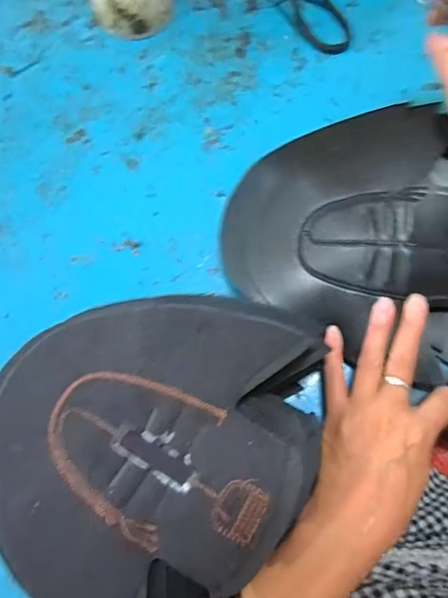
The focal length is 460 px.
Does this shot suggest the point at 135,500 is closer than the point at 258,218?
Yes

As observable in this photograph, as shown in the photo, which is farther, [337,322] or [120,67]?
[120,67]

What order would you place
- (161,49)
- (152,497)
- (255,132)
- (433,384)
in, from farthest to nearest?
(161,49) → (255,132) → (433,384) → (152,497)

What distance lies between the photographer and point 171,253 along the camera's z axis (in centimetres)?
37.8

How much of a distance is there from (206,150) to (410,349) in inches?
9.14

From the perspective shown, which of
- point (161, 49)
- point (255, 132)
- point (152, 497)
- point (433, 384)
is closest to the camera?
point (152, 497)

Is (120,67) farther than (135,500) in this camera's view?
Yes

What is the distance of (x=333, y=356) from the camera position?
1.027 ft

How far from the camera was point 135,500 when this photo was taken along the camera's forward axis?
0.825ft

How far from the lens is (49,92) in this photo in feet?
1.43

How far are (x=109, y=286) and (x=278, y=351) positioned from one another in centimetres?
16.8

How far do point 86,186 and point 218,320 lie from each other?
0.20 metres

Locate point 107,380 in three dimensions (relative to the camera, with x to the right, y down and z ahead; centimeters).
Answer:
(-6.5, 4.9, 27.2)

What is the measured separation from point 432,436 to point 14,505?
9.75 inches

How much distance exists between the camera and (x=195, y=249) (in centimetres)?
37.7

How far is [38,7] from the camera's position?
18.31 inches

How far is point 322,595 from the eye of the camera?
0.24 meters

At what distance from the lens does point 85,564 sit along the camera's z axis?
0.24 m

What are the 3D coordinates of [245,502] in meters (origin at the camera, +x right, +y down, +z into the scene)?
(0.013, 0.110, 0.238)

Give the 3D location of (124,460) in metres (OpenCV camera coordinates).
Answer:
(-0.054, 0.092, 0.259)

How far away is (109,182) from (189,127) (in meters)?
0.08

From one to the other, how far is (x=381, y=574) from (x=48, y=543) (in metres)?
0.25

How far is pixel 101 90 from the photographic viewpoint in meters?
0.43
